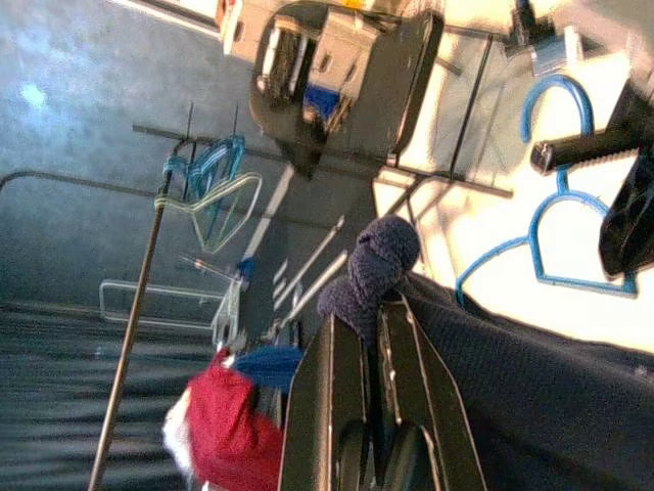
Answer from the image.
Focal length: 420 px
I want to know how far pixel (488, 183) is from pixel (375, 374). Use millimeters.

1257

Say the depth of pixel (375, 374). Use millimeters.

77

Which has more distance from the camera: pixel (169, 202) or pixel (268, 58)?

pixel (268, 58)

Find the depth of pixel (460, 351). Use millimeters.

93

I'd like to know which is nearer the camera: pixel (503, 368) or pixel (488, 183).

pixel (503, 368)

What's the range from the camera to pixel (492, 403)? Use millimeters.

92

